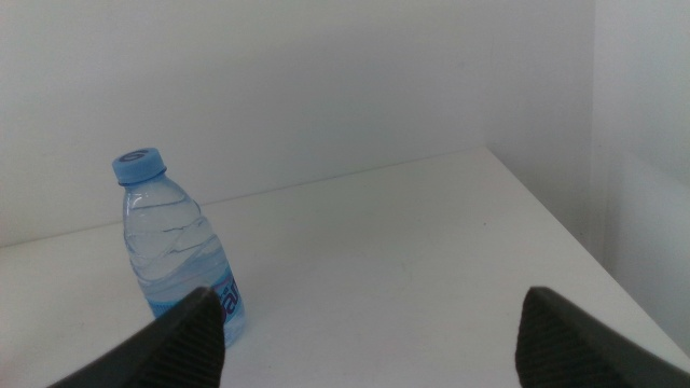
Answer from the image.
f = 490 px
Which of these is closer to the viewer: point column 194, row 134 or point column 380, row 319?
Point column 380, row 319

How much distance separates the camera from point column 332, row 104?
60.1 cm

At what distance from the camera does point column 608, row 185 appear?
63.6 cm

